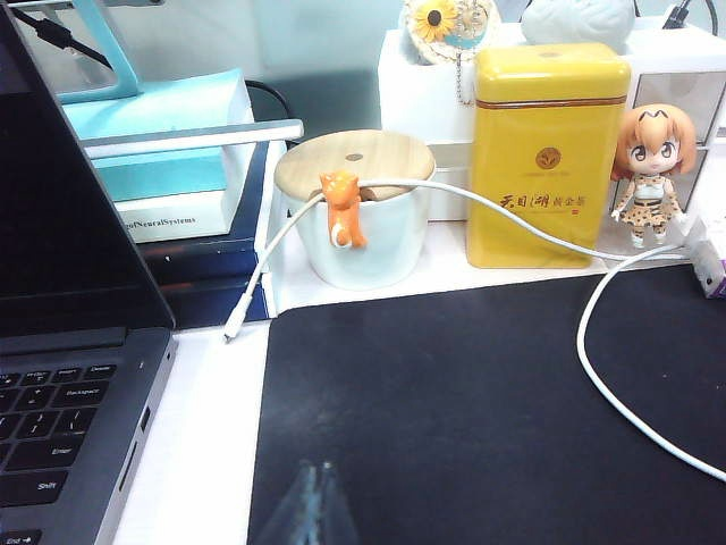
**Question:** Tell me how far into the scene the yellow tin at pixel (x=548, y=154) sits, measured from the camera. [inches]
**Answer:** It's 12.5 inches away.

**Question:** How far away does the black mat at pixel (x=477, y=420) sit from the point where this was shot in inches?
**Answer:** It's 10.1 inches away.

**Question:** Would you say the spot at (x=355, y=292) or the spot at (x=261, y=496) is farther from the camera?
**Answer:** The spot at (x=355, y=292), I'd say.

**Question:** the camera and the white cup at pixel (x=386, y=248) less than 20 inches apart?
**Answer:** Yep.

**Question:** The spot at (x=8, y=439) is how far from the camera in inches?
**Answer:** 9.8 inches or so.

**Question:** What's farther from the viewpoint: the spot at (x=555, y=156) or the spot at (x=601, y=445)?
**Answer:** I'd go with the spot at (x=555, y=156).

